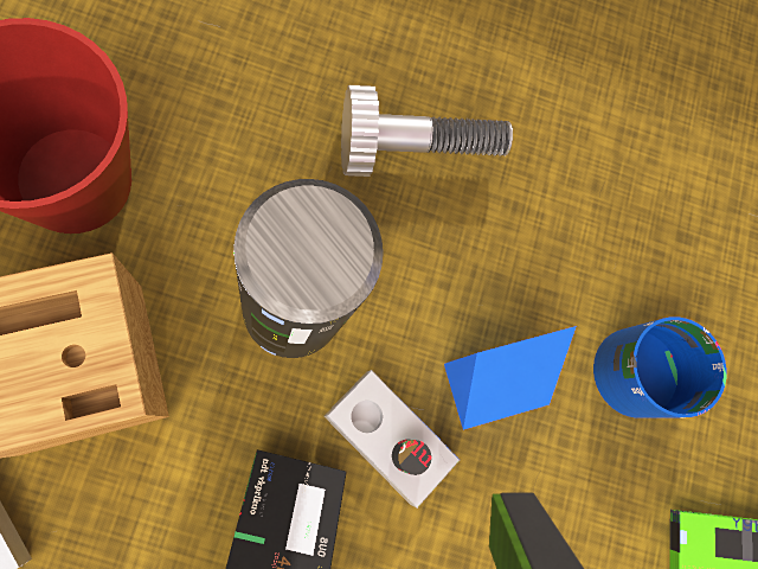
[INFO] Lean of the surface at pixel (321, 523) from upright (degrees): 64
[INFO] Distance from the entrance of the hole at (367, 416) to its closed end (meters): 0.008
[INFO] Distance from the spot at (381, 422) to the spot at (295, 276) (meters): 0.137
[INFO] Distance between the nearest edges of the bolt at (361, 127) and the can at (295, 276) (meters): 0.049
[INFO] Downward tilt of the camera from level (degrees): 75
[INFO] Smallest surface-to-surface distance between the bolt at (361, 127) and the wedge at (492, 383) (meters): 0.102
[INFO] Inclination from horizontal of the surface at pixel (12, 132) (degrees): 81
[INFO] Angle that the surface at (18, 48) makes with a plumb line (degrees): 9
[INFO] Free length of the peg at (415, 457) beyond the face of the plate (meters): 0.017
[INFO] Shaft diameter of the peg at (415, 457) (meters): 0.016
